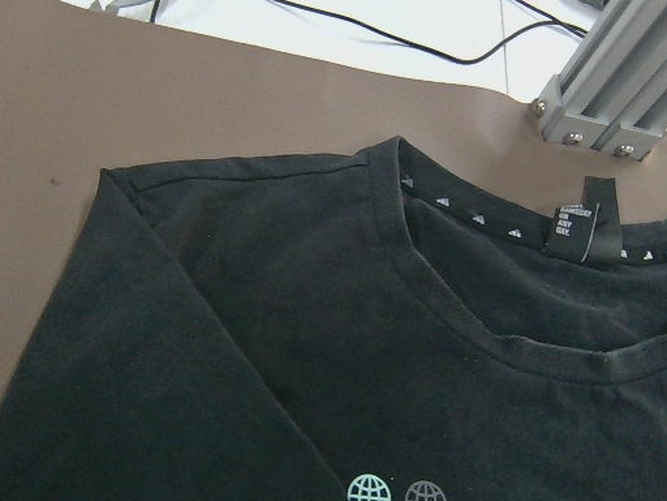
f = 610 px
Give me the depth of pixel (220, 429). I need it in meters. Number only.

0.234

Give me the depth of pixel (515, 376). I need it in meters. Number only.

0.271

Give me the depth of pixel (43, 59). I need it in meters. Number only.

0.316

Give me the depth of pixel (491, 274). I need it in meters. Number only.

0.296

Give me the depth of pixel (360, 227). I need it in meters. Number only.

0.293

Give me the depth of pixel (373, 59). I need it in meters. Number only.

0.528

